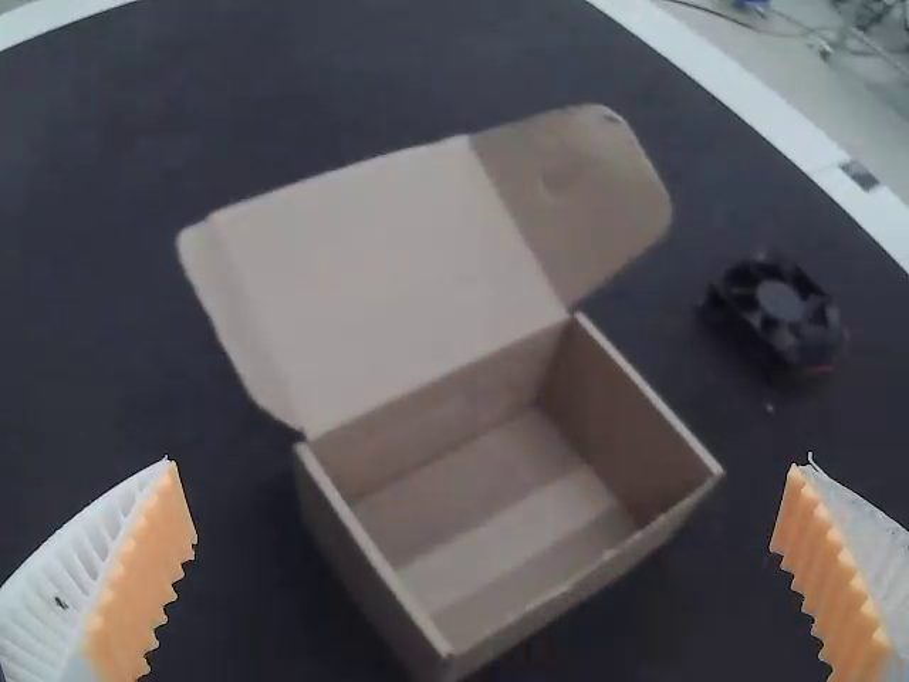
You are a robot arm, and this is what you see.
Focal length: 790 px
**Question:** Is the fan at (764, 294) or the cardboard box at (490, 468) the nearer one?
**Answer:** That would be the cardboard box.

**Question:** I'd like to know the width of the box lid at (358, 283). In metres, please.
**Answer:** 0.121 m, roughly.

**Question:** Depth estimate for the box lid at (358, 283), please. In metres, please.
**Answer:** 0.386 m or so.

